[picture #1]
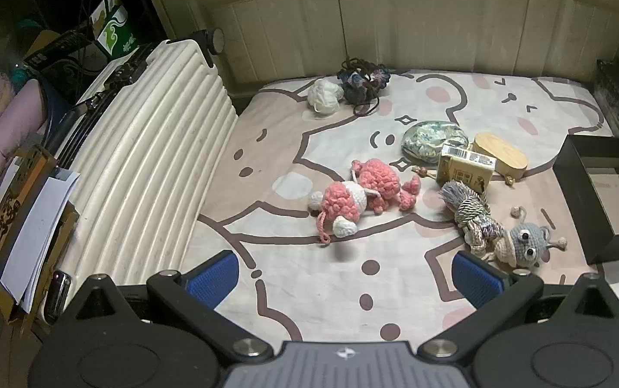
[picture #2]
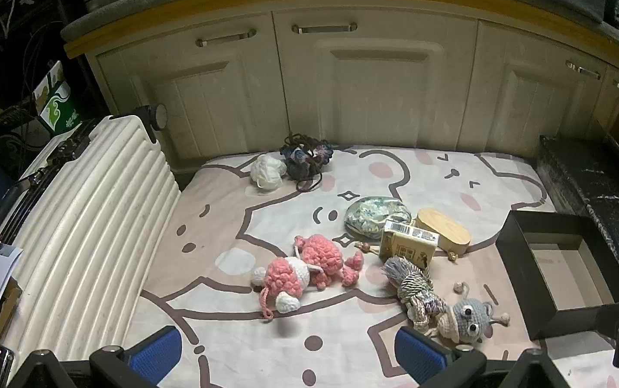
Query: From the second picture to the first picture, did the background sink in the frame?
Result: No.
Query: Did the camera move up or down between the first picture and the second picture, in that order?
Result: Up.
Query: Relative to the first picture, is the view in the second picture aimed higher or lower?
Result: Higher.
